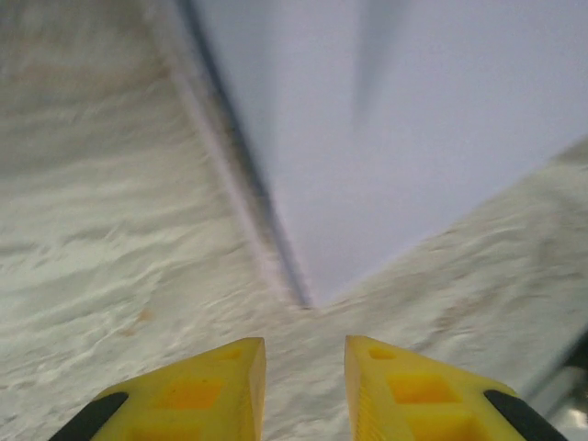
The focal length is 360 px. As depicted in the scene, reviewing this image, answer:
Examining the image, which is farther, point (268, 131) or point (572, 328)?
point (572, 328)

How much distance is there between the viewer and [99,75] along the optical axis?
10.7 centimetres

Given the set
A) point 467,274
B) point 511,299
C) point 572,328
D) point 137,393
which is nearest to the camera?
point 137,393

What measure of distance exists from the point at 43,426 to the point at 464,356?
195mm

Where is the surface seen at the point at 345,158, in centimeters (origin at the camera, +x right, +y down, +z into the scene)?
(1.9, -2.6, 14.8)

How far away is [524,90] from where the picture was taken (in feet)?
0.61

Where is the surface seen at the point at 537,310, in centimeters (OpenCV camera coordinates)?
(15.1, 5.7, 22.5)

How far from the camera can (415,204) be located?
16.7 cm

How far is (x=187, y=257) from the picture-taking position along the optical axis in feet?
0.41

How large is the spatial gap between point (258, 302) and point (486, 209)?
0.13 metres

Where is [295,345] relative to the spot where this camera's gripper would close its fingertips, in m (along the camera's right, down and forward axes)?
(-0.003, 0.017, 0.058)

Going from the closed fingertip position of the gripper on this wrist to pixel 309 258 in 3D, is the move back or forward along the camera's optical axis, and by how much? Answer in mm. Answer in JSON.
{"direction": "forward", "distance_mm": 55}

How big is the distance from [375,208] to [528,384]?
0.590 ft

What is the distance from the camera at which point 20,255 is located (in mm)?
105

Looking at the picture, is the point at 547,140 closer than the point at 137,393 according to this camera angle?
No

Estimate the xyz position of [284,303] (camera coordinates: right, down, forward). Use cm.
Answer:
(-0.6, 3.3, 14.6)

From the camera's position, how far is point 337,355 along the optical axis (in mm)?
162

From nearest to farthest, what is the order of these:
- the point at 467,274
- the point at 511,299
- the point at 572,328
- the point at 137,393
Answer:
the point at 137,393 → the point at 467,274 → the point at 511,299 → the point at 572,328

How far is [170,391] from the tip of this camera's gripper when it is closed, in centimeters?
3.6

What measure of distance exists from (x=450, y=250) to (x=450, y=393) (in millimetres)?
130

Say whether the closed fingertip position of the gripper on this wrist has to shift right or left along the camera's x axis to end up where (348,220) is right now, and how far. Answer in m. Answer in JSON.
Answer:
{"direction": "right", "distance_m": 0.020}

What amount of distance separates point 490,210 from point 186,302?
158 mm

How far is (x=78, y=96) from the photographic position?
0.346 ft

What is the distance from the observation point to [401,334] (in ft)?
0.58

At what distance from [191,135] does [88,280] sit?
57 millimetres

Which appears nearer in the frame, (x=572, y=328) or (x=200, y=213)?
(x=200, y=213)

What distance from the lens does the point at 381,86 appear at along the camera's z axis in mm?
150
